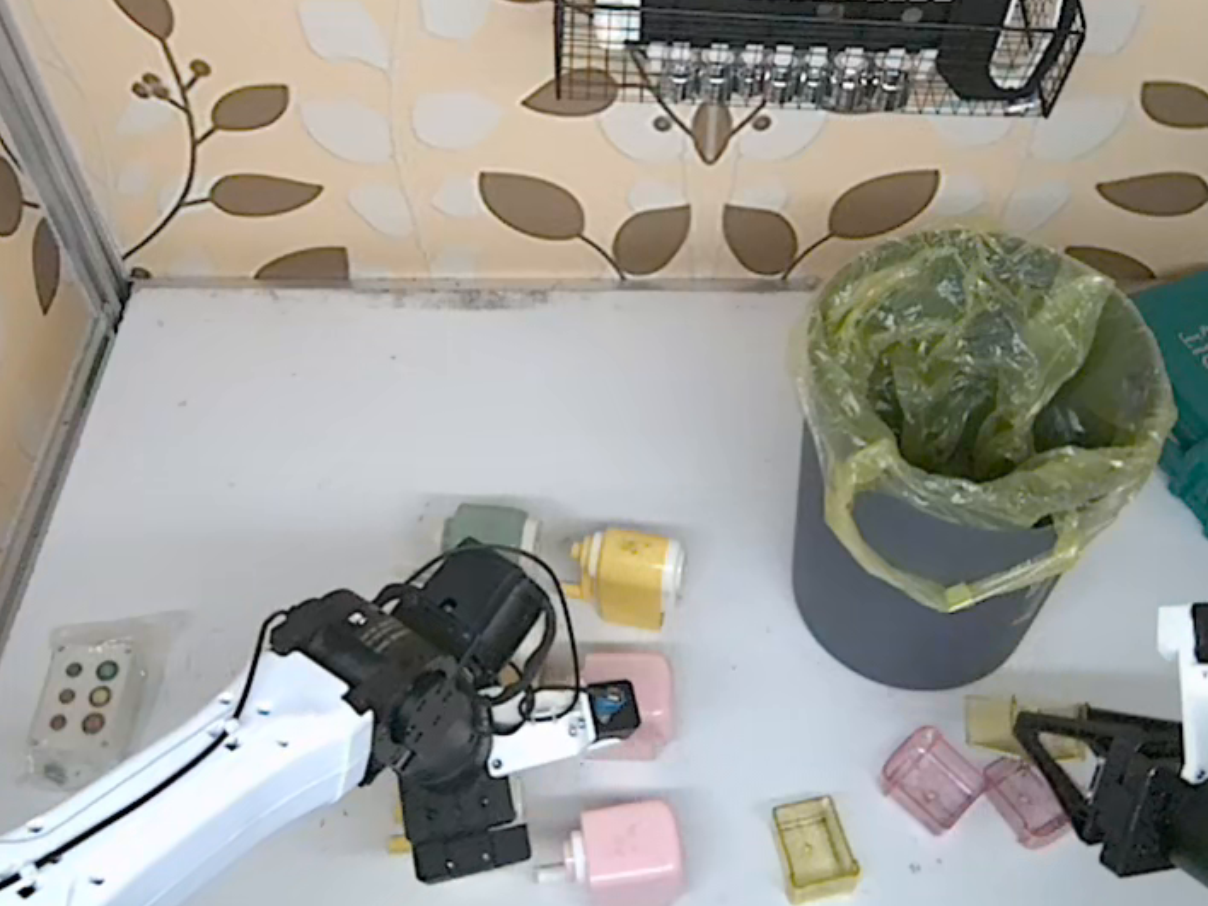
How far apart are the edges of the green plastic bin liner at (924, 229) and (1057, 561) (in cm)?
24.0
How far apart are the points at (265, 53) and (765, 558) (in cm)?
59.6
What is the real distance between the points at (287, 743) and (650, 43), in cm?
53.7
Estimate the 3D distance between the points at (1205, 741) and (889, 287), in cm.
35.5
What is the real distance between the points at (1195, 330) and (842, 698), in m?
0.479
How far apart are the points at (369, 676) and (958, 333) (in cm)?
46.8
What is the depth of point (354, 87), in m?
1.089
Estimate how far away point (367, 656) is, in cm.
58.7
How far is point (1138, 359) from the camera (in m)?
0.802
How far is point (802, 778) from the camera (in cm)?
91.8
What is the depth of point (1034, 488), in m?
0.729
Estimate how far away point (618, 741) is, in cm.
76.3
